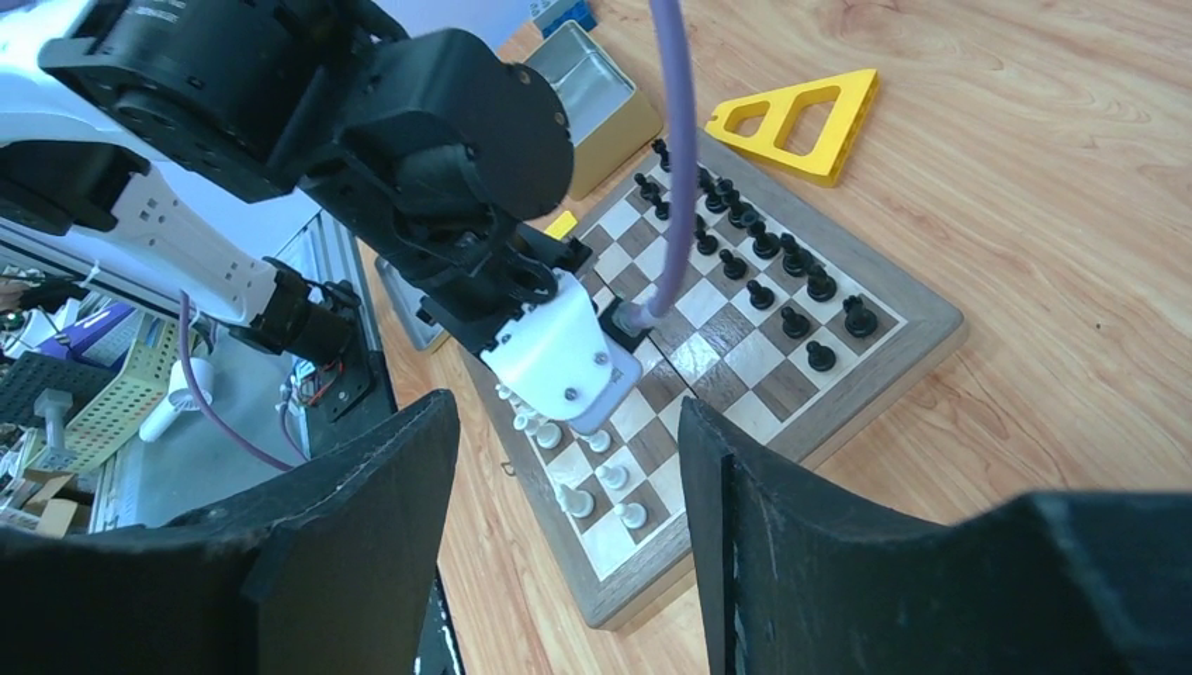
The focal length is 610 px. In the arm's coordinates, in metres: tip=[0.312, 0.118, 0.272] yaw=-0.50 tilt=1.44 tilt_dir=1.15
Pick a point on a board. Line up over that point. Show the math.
Board: pixel (717, 355)
Where the gripper would land: (810, 567)
Gap right in the image ≈ -0.031 m
Gap up in the image ≈ 0.134 m
Image right, in the arm's axes = (cos(yaw), sin(yaw)) = (cos(-0.50), sin(-0.50)) = (0.878, -0.479)
Image up, in the arm's axes = (-sin(yaw), cos(yaw)) = (0.479, 0.878)
Move = gap right × image right + gap up × image up = -0.031 × (0.878, -0.479) + 0.134 × (0.479, 0.878) = (0.037, 0.133) m
Goal = tip + move = (0.312, 0.118) + (0.037, 0.133) = (0.349, 0.251) m
Length of the move = √(0.037² + 0.133²) = 0.138 m
Lined up before moving (within 0.02 m)? 0.138 ≥ 0.02, so no
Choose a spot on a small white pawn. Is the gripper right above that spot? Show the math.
Small white pawn: pixel (631, 512)
Where the gripper would land: (810, 567)
Gap right in the image ≈ -0.098 m
Gap up in the image ≈ 0.038 m
Image right, in the arm's axes = (cos(yaw), sin(yaw)) = (cos(-0.50), sin(-0.50)) = (0.878, -0.479)
Image up, in the arm's axes = (-sin(yaw), cos(yaw)) = (0.479, 0.878)
Move = gap right × image right + gap up × image up = -0.098 × (0.878, -0.479) + 0.038 × (0.479, 0.878) = (-0.068, 0.080) m
Goal = tip + move = (0.312, 0.118) + (-0.068, 0.080) = (0.244, 0.198) m
Length of the move = √((-0.068)² + 0.080²) = 0.105 m
Lined up (within 0.02 m)? 0.105 ≥ 0.02, so no
